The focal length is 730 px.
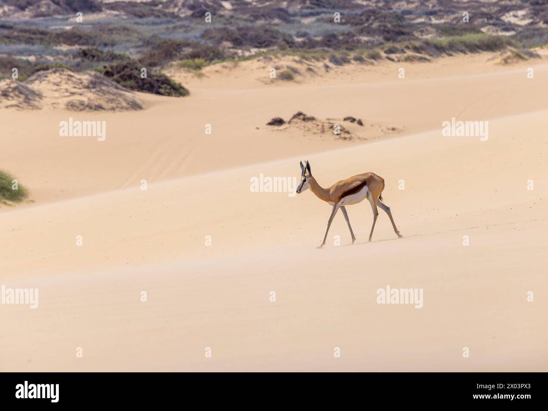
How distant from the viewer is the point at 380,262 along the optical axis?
7888 mm

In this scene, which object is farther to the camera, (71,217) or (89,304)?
(71,217)

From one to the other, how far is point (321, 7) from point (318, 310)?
2738 inches

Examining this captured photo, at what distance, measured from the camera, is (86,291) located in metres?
7.56

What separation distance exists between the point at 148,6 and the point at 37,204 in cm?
5854

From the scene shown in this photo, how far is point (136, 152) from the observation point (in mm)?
21980

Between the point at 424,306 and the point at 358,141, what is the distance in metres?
17.6

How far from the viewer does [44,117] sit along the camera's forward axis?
23.6m

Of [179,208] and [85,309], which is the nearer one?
[85,309]

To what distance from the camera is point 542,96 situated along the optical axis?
94.2ft

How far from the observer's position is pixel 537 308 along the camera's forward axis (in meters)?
5.99

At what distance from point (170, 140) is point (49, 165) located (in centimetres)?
410

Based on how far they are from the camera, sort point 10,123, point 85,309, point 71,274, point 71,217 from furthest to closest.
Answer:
point 10,123
point 71,217
point 71,274
point 85,309

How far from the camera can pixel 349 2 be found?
77.1m

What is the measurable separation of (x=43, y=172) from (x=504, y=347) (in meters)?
16.9

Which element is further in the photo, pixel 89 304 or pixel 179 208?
pixel 179 208

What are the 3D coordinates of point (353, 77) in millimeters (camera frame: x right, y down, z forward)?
(3845, -6190, 35661)

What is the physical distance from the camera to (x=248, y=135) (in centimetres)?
2409

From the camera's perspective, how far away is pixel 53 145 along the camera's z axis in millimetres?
21914

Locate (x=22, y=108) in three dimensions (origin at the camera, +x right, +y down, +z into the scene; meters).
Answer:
(-8.20, -3.15, 23.96)

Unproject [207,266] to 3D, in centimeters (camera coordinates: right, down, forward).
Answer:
(-79, 72, 867)

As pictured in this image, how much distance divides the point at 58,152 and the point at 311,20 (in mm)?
46962

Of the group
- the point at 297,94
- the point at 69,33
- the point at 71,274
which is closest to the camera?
the point at 71,274
